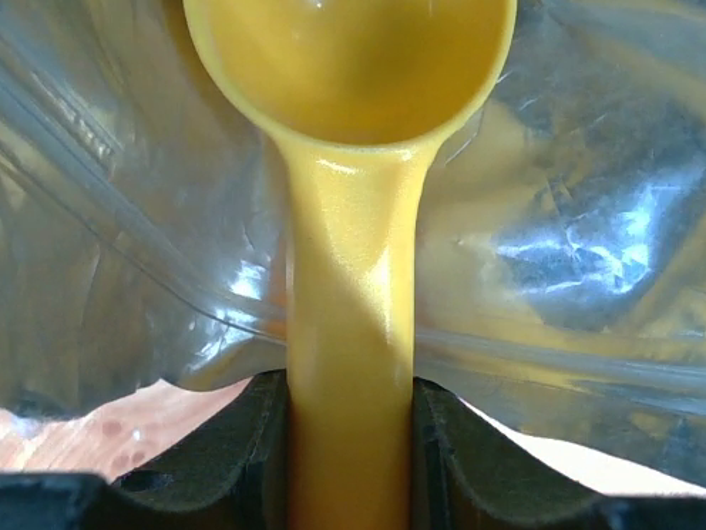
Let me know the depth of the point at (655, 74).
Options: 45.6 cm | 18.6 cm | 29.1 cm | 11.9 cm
18.6 cm
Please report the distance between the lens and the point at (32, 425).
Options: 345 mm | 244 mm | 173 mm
173 mm
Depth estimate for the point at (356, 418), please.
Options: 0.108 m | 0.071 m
0.108 m
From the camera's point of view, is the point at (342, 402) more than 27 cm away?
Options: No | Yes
No
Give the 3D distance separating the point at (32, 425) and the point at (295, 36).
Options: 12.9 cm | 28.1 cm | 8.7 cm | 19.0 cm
12.9 cm
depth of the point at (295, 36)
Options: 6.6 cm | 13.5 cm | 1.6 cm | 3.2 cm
13.5 cm
